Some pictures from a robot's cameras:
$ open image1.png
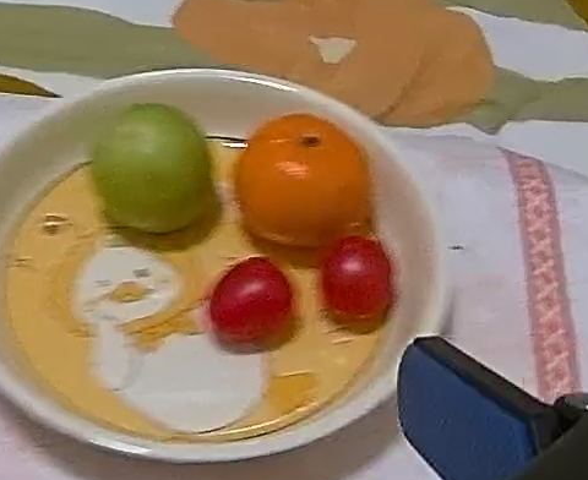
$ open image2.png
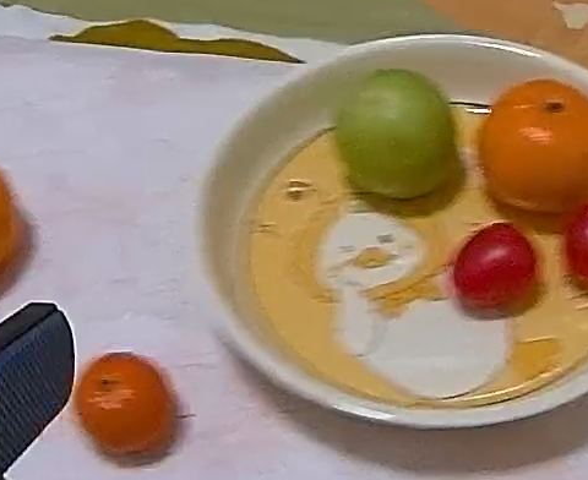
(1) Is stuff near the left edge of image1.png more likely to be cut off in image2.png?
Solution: no
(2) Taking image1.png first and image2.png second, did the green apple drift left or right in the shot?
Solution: right
